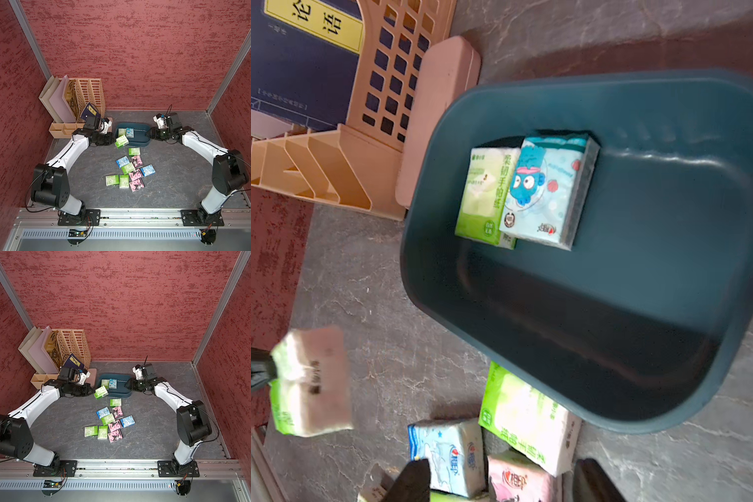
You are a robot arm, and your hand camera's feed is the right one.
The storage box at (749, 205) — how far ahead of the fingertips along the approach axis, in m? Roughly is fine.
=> 0.12 meters.
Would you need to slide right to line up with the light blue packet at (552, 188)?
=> Yes.
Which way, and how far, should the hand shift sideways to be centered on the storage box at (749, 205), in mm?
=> Right by 138 millimeters.
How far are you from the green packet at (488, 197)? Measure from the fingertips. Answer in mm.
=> 215 millimeters.
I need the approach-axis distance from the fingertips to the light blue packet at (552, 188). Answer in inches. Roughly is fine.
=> 7 inches.
